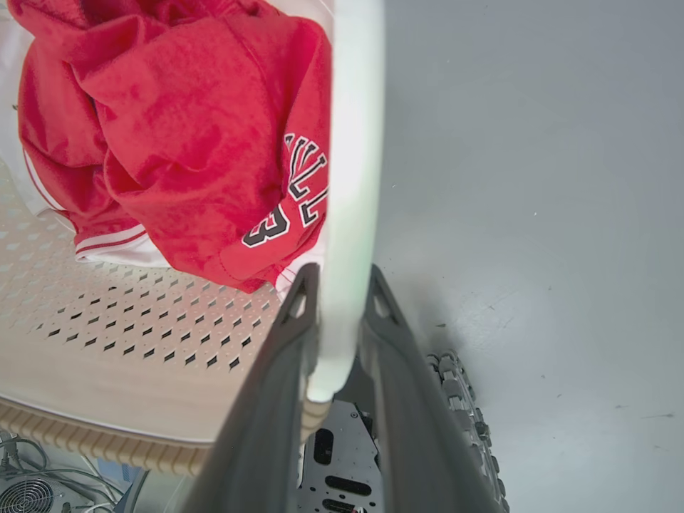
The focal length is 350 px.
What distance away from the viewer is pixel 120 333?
198 mm

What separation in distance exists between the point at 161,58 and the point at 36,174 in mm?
130

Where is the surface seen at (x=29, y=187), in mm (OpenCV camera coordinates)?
(-223, -50, 238)

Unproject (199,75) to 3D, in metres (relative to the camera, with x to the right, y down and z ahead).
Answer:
(-0.072, -0.091, 0.173)

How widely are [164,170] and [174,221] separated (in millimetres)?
27

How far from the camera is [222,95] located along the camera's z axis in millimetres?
175

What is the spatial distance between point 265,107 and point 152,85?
0.058m

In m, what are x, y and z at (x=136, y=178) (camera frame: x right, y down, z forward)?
(-0.110, -0.042, 0.182)

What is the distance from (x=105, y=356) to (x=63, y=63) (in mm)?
167

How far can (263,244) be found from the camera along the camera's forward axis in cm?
18.2

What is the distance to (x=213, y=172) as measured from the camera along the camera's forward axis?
0.182 meters

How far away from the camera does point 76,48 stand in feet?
0.585

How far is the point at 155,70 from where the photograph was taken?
6.68 inches

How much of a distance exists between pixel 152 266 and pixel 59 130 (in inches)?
3.92

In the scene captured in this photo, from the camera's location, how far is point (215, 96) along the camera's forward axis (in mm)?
176

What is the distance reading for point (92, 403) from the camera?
0.159 metres

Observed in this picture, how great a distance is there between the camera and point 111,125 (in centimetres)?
17.6

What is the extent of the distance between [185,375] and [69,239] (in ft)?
0.484
